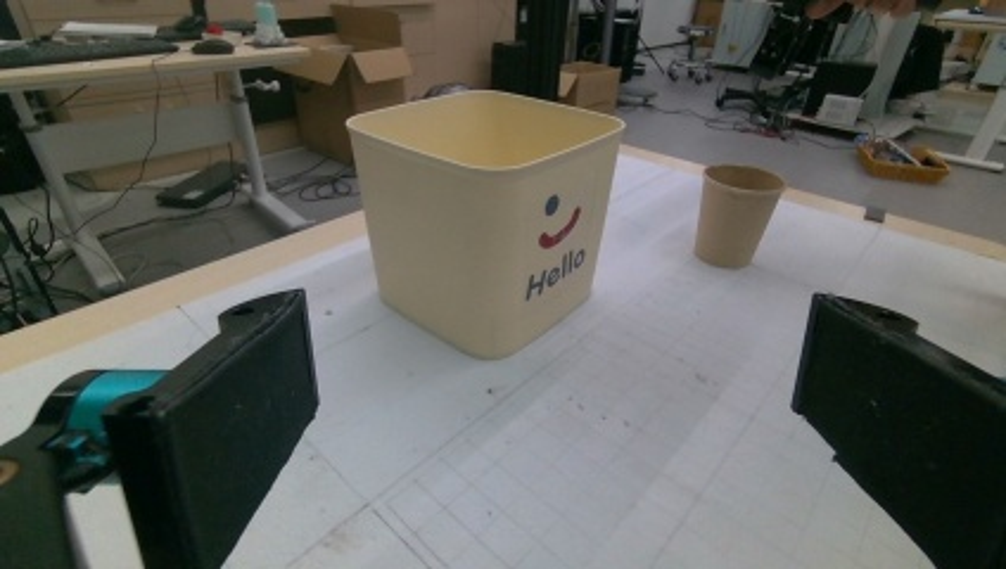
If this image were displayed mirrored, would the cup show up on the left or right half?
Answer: Left
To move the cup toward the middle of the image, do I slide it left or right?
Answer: Left
